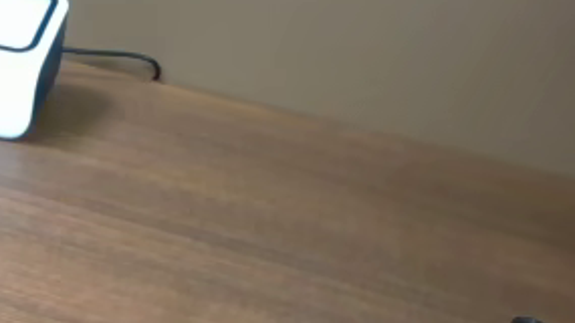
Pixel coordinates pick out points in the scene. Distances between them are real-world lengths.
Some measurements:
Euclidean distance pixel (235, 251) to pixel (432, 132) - 29.0 cm
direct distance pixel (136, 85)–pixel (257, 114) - 11.7 cm
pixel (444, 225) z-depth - 52.6 cm
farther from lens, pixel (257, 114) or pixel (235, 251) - pixel (257, 114)
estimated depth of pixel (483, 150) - 65.5 cm
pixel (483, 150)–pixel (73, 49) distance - 40.4 cm
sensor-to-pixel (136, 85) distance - 60.4 cm
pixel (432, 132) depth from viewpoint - 64.7 cm
